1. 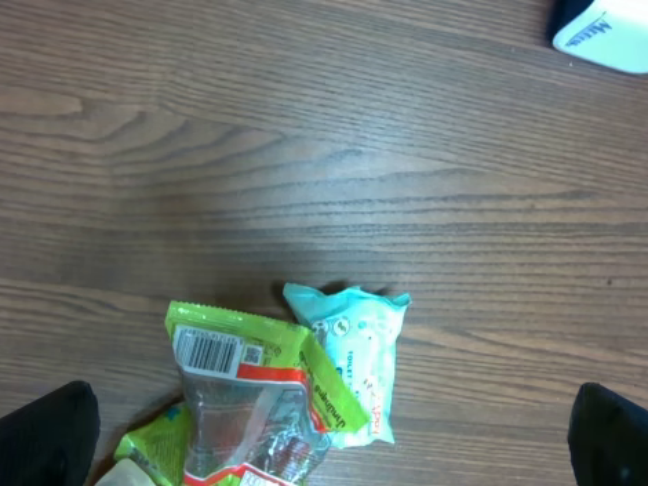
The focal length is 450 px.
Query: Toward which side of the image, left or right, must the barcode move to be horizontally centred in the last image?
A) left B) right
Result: B) right
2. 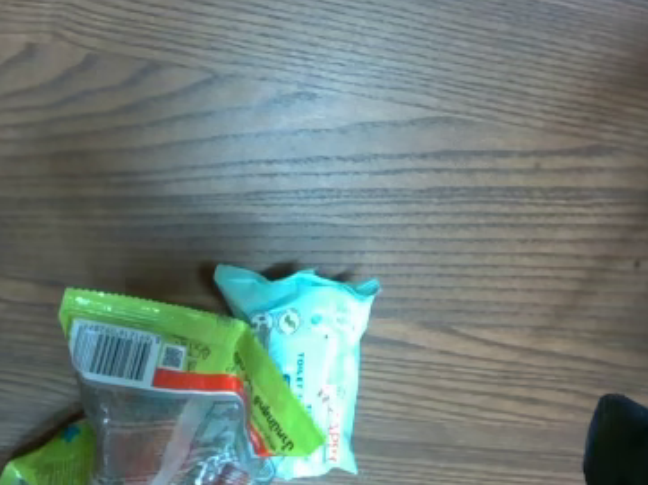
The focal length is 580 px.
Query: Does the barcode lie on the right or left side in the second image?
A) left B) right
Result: A) left
